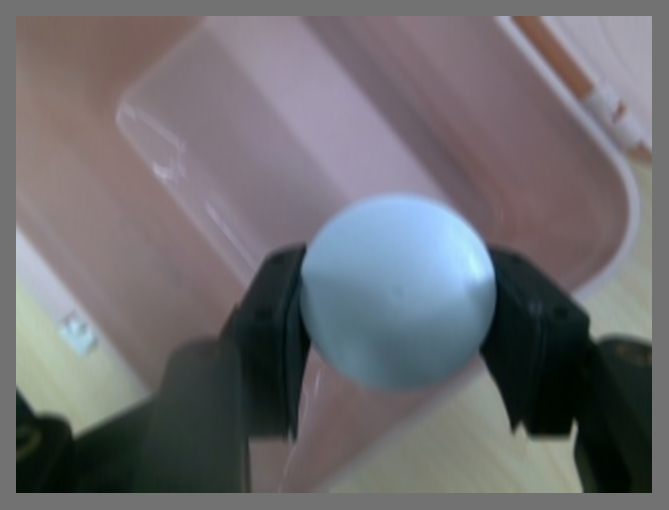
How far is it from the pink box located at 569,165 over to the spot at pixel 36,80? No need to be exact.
23 centimetres
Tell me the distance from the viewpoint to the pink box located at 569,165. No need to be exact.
15 centimetres
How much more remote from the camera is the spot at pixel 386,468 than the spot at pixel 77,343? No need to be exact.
11 centimetres
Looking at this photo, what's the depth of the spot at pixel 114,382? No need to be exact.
28 centimetres
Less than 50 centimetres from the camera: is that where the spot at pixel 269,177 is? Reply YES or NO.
YES
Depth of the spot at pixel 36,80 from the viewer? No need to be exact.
20 centimetres
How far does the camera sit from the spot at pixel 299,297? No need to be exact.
9 centimetres
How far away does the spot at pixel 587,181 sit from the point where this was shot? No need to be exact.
14 centimetres
